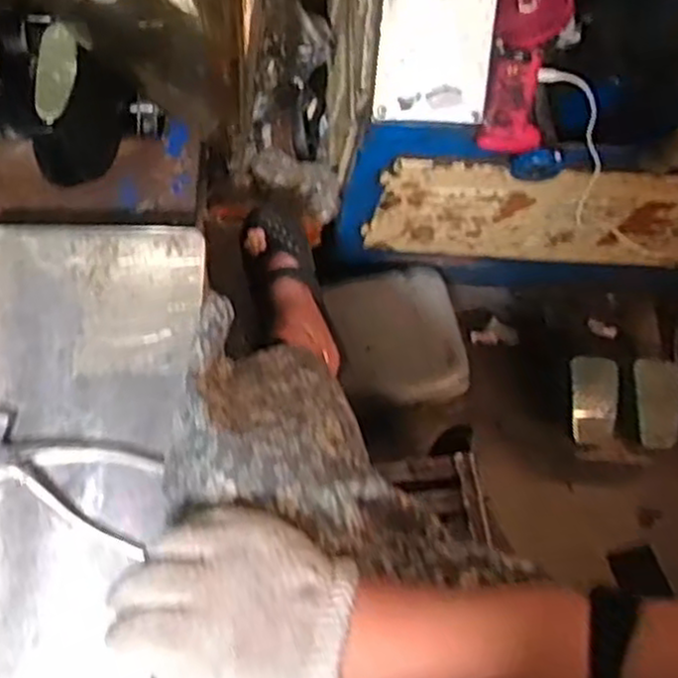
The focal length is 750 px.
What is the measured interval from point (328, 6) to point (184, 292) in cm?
82.4

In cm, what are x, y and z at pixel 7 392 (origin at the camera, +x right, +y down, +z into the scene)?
(-28.1, 4.4, 61.1)

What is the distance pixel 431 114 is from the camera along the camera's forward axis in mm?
873

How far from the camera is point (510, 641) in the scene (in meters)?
0.451

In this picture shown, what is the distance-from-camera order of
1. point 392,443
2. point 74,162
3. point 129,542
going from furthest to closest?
1. point 392,443
2. point 74,162
3. point 129,542

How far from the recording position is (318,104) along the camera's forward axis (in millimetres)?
1167

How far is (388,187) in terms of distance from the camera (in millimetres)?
1022

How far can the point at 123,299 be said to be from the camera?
0.645 meters

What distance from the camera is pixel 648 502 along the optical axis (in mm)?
1447

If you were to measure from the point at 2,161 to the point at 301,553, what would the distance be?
1.737ft

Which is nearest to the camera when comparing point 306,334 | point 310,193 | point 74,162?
point 74,162

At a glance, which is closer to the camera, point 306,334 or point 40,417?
point 40,417

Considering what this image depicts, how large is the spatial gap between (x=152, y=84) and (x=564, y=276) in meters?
0.988

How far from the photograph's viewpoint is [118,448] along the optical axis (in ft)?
2.027

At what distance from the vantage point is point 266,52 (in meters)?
1.105

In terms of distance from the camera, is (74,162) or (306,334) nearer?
(74,162)

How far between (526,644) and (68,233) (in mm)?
466

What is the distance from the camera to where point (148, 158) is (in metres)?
0.770

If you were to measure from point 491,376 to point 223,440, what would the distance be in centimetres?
101.2

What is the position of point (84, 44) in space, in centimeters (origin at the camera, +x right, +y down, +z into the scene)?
(-23.8, -27.6, 63.4)

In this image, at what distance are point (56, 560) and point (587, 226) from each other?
2.750 feet

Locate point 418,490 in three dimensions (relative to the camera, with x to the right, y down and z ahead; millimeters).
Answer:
(98, 197, 1152)

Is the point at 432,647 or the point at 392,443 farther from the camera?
the point at 392,443
